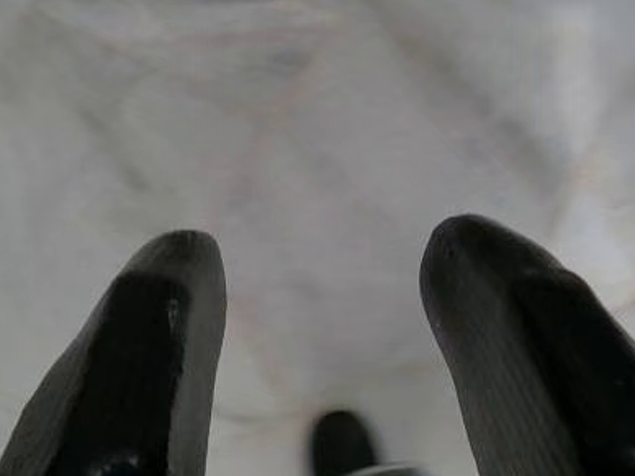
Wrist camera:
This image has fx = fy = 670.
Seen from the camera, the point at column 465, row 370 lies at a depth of 9.0 cm.
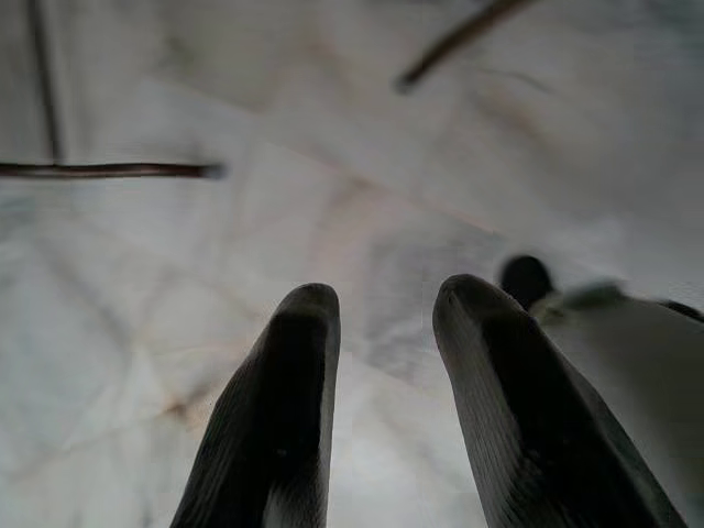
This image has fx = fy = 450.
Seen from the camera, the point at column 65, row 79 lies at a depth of 85.3 cm.
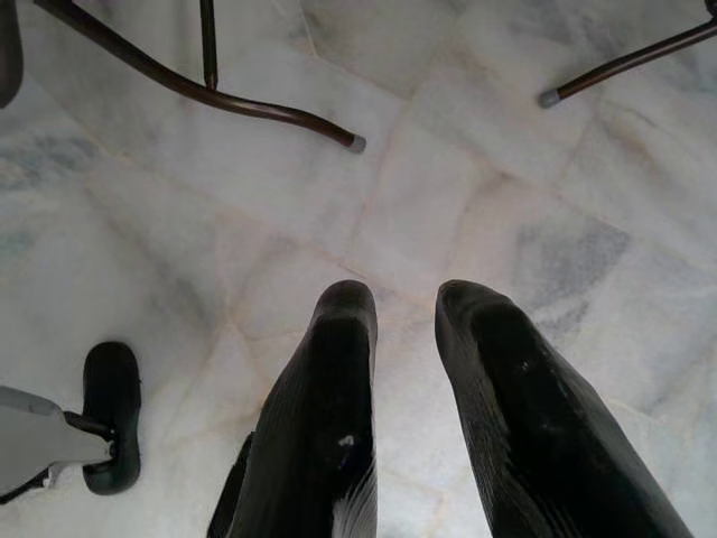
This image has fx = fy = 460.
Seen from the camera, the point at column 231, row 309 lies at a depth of 66.0 cm.
